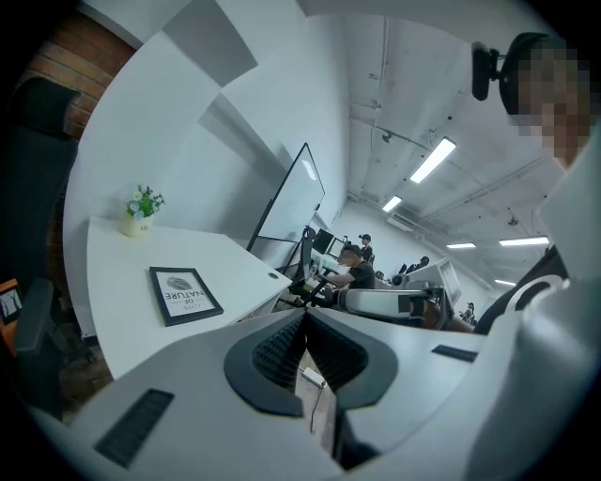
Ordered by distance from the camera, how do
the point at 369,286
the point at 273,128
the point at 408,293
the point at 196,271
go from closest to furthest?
the point at 408,293 < the point at 196,271 < the point at 273,128 < the point at 369,286

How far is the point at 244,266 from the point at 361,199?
5228mm

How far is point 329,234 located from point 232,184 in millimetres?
2456

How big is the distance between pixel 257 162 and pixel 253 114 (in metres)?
0.463

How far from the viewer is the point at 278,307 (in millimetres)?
1830

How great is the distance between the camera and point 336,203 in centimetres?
421.2

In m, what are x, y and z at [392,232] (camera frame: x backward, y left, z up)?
(-4.672, -3.309, 0.220)

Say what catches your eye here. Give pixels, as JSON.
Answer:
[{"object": "desk", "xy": [114, 271]}]

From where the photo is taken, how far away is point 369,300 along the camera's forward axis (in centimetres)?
12.8

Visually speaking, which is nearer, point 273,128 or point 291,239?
point 273,128

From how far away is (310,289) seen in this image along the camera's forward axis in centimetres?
159.8

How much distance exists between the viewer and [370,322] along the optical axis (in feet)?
0.252

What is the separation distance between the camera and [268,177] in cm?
133.7

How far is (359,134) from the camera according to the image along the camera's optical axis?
7.533 feet

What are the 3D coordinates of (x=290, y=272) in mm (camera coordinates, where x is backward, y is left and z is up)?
(-3018, 262, -751)

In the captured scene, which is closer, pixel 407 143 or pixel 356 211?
pixel 407 143

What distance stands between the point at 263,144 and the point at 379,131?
2180mm

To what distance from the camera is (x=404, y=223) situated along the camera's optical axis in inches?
172.54
